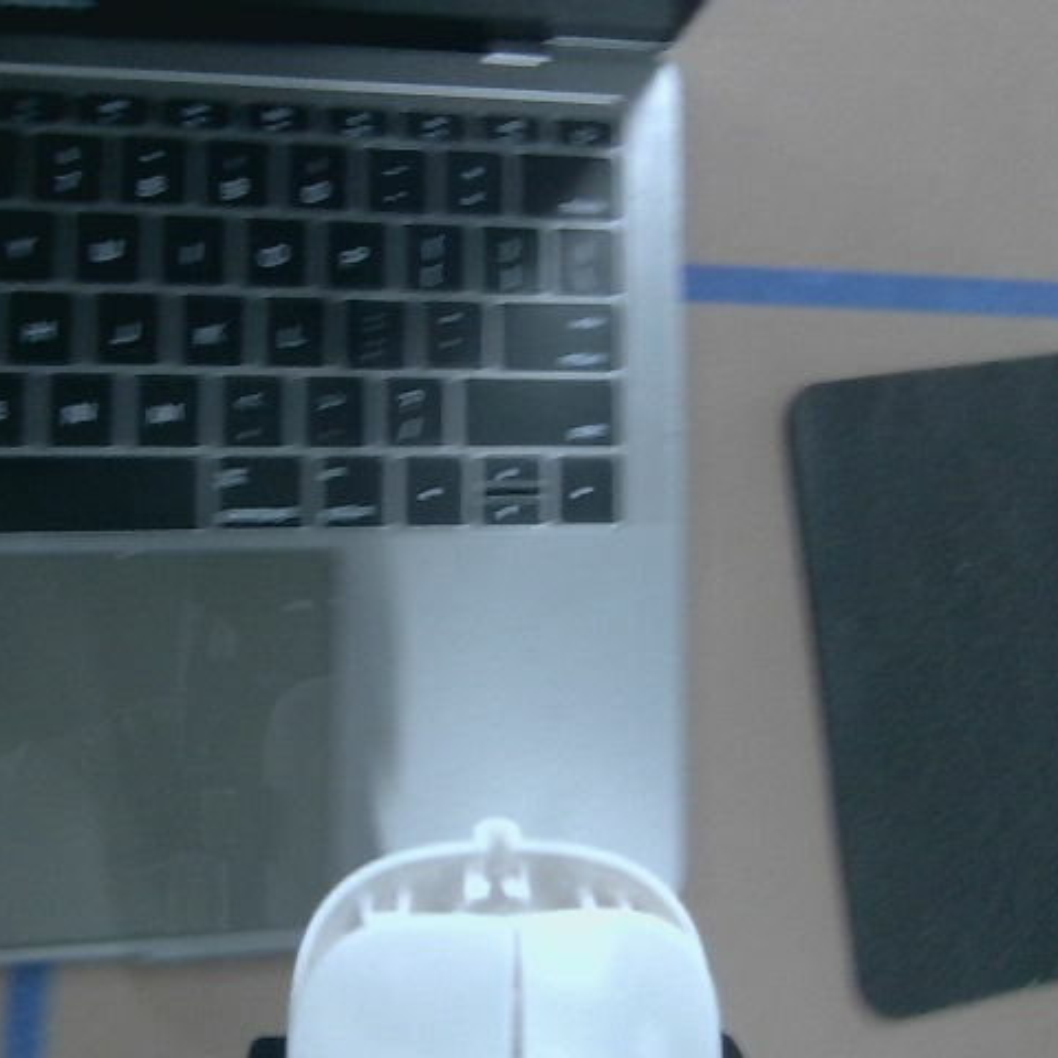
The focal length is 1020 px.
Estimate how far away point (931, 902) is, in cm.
26.8
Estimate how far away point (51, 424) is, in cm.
23.2
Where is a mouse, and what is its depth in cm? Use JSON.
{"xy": [501, 942], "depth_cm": 13.6}
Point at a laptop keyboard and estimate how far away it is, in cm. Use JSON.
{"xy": [12, 307], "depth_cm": 23.2}
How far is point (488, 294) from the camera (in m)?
0.250
